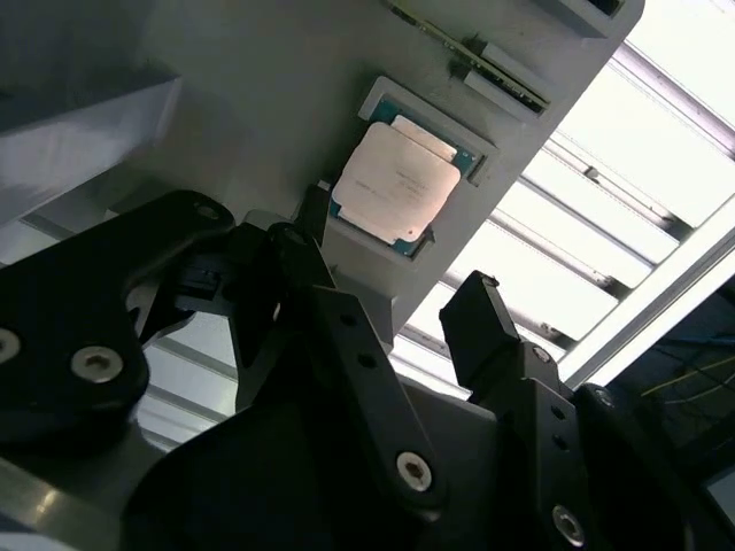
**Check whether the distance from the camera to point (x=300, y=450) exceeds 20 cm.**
No

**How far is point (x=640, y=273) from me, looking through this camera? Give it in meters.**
Roughly 0.231 m

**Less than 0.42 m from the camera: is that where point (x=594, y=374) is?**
Yes

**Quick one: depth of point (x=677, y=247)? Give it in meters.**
Roughly 0.223 m

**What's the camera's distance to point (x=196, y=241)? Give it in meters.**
Roughly 0.096 m

